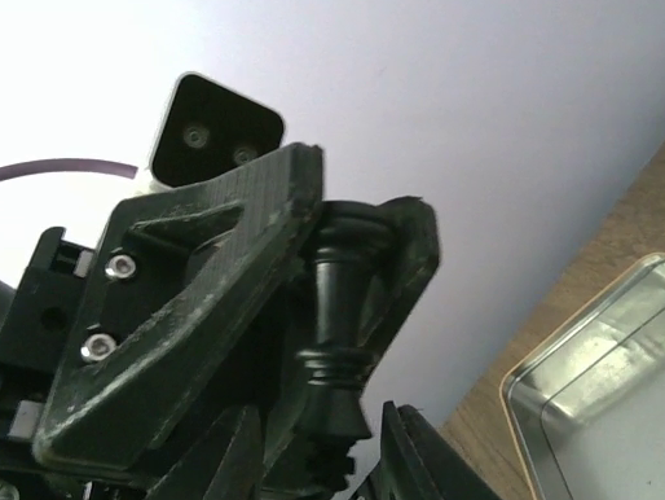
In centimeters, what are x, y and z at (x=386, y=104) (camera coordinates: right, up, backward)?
(6.3, 17.1, -59.6)

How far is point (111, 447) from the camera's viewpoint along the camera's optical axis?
10.5 cm

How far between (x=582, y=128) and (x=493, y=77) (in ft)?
0.43

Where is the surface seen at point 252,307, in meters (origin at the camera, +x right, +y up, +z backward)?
(-0.014, -0.010, -0.089)

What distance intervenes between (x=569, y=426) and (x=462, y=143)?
0.33m

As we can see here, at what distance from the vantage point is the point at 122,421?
101 millimetres

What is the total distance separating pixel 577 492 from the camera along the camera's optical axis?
411 millimetres

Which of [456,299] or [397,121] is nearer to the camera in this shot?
[397,121]

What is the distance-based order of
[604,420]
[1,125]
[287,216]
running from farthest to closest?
1. [1,125]
2. [604,420]
3. [287,216]

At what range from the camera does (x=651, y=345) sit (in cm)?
43.1

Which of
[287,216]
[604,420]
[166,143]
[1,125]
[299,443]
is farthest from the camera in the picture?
[1,125]

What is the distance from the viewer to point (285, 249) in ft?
0.28

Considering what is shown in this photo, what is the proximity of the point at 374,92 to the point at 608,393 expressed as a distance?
1.285 feet

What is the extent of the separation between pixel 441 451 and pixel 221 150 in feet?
0.44

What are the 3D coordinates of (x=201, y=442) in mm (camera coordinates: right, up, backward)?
(-20, -29, -74)

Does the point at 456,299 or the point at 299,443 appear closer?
the point at 299,443

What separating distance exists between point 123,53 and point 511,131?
0.46 metres

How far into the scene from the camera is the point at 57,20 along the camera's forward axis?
0.53 m

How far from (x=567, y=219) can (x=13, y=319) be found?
647 millimetres

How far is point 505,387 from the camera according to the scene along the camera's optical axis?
0.47 m

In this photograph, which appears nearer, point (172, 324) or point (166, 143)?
point (172, 324)

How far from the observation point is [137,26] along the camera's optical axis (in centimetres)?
53.9

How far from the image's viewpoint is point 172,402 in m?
0.10
